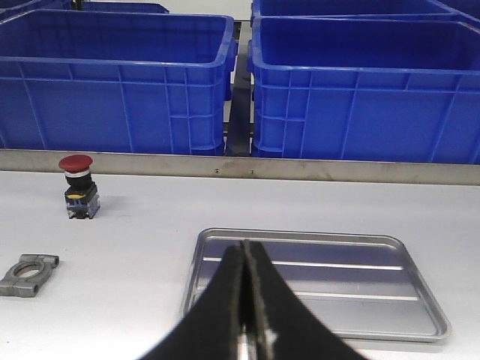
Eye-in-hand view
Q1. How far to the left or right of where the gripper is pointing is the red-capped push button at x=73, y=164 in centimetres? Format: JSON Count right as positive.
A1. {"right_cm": -20.5}

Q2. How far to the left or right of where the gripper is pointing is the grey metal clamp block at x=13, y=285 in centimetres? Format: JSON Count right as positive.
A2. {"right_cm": -21.7}

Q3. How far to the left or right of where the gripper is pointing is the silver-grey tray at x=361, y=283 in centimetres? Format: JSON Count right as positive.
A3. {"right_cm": 12.2}

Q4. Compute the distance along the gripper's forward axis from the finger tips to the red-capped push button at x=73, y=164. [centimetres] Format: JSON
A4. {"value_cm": 32.8}

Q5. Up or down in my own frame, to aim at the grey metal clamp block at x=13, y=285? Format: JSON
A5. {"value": "down"}

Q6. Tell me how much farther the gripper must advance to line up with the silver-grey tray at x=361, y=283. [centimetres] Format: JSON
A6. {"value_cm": 21.9}

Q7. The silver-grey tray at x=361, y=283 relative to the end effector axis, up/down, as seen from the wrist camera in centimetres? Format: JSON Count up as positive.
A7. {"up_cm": -17.0}

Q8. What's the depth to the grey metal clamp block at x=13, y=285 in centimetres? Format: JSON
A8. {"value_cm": 35.3}

